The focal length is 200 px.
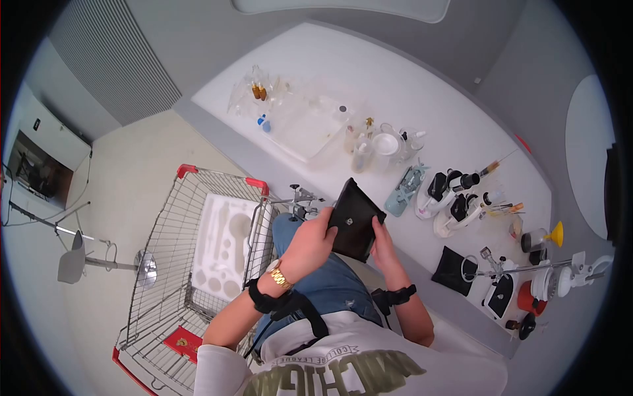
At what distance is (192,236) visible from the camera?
0.91m

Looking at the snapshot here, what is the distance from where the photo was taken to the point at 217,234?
80.0 cm

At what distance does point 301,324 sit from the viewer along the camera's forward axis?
37.1 centimetres

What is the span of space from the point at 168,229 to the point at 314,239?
738mm

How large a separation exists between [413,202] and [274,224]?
538 mm

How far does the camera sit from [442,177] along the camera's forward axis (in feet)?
1.88

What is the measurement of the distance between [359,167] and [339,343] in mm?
568

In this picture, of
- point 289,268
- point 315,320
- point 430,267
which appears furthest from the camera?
point 430,267

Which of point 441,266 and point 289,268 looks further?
point 441,266

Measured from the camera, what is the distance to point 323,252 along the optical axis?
308mm

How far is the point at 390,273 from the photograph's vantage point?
16.63 inches

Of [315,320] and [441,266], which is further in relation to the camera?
[441,266]

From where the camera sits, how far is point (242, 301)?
0.29 meters

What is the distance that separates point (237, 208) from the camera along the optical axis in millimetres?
819

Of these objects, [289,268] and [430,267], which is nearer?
[289,268]

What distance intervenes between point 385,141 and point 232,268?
2.490ft

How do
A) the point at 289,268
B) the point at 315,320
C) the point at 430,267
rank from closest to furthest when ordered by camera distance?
the point at 289,268 → the point at 315,320 → the point at 430,267

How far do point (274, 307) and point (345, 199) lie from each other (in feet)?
0.76

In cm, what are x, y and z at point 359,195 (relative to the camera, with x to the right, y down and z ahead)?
(9.5, 0.1, 39.8)

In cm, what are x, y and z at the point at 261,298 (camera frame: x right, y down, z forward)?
(-7.8, 16.3, 28.6)

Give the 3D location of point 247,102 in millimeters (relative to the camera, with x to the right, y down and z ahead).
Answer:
(-297, -431, 840)

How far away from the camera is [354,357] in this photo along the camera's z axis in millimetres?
198

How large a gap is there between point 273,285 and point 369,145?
473 millimetres
